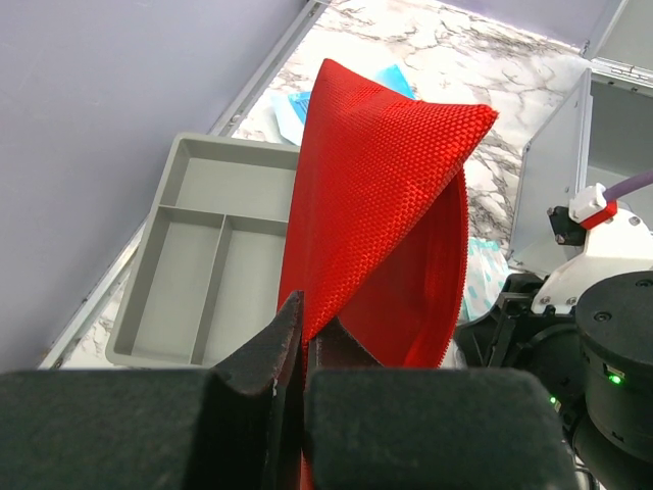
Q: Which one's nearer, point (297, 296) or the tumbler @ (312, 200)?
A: This image doesn't seem to have a tumbler in it.
